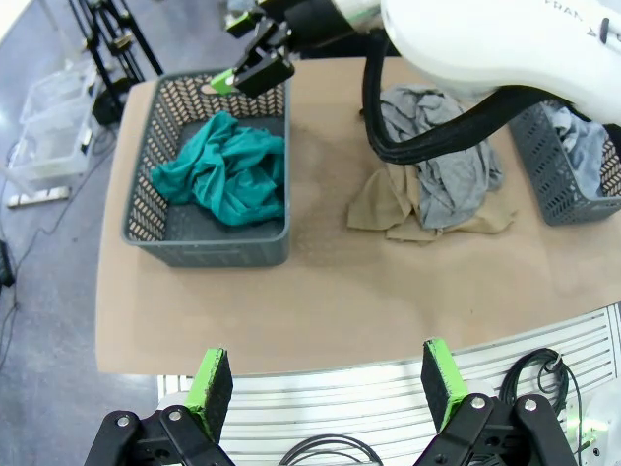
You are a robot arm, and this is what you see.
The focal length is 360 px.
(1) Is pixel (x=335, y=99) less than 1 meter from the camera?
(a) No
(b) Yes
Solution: (b) Yes
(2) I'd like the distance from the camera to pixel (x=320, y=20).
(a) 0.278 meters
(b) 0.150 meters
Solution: (a) 0.278 meters
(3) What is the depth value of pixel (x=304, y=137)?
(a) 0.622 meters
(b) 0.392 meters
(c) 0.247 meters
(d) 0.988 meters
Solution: (a) 0.622 meters
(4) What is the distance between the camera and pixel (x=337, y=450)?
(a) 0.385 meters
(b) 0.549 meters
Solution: (b) 0.549 meters
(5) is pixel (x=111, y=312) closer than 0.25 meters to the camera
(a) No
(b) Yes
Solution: (a) No
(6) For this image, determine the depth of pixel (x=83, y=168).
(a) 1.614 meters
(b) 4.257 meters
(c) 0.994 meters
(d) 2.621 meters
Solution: (a) 1.614 meters
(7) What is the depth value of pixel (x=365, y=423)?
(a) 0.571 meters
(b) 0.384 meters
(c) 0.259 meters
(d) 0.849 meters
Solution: (a) 0.571 meters
